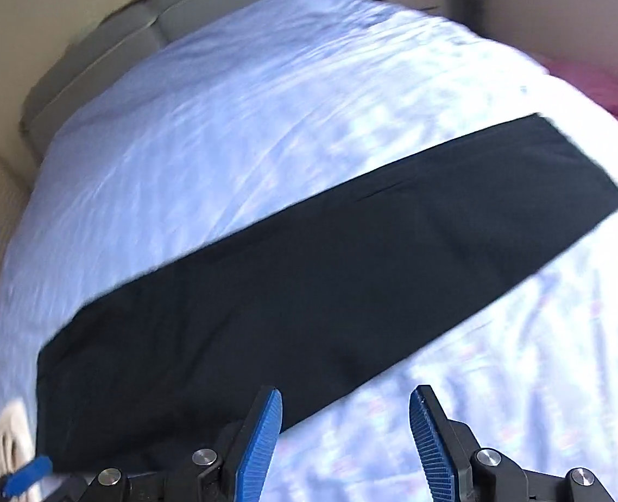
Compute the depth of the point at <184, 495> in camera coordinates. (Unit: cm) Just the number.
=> 5.6
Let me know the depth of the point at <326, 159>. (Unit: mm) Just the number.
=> 469
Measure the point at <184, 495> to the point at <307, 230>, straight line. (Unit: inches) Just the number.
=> 13.8
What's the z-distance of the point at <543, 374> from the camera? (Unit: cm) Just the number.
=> 23.4
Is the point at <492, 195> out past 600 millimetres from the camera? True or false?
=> False.
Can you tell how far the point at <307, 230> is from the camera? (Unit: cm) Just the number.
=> 39.7
